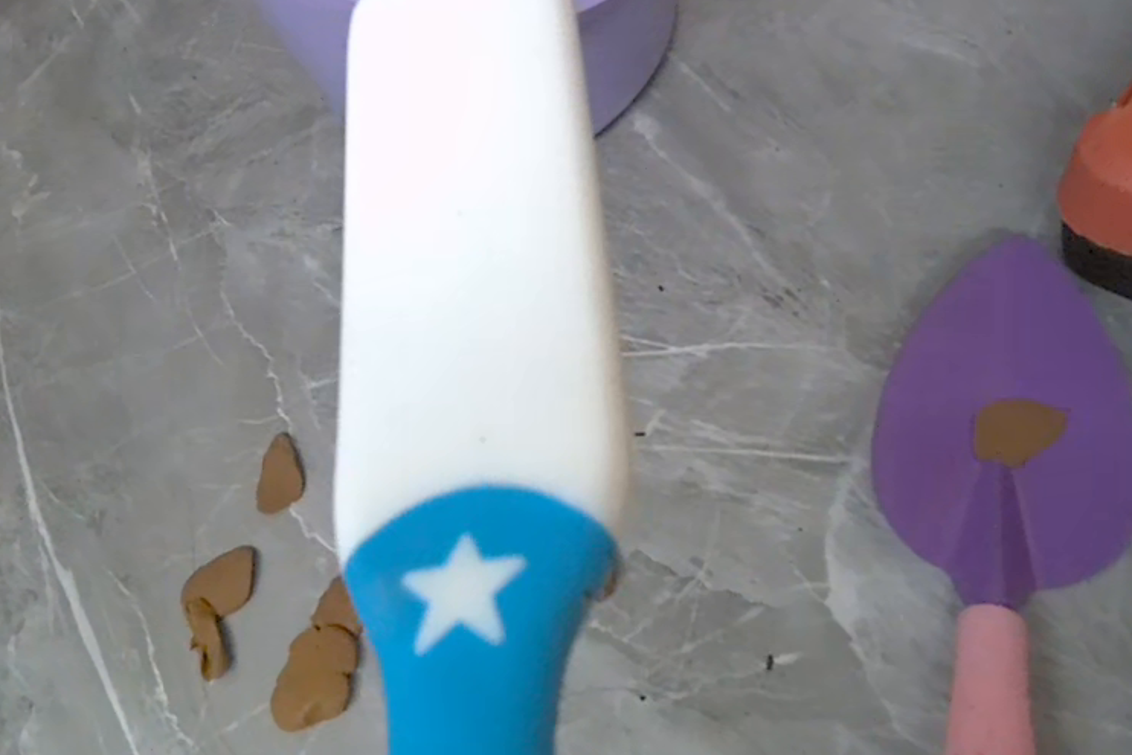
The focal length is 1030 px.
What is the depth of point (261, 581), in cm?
37.7
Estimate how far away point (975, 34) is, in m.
0.394
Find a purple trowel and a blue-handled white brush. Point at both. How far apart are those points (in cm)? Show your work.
Purple trowel: pixel (1001, 420), depth ≈ 31.4 cm
Blue-handled white brush: pixel (482, 438), depth ≈ 11.3 cm
Offset across the image ≈ 16.5 cm
Depth offset = 31.4 - 11.3 = 20.1 cm
Total distance = √(offset across the image² + depth offset²) = √(16.5² + 20.1²) = 26.0 cm
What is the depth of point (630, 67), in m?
0.409
